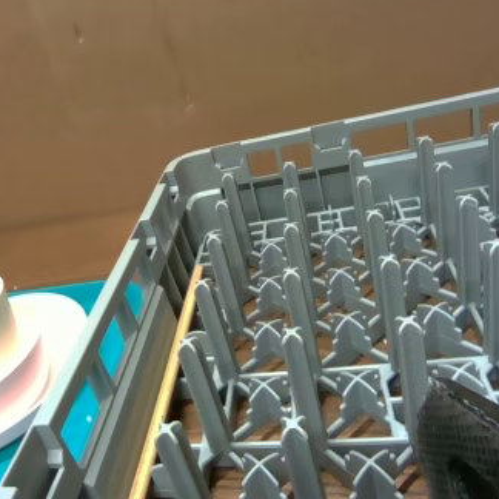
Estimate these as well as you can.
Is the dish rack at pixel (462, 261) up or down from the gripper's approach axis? Down
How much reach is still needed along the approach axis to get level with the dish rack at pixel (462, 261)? 21.1 cm
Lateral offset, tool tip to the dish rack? Right 18.2 cm
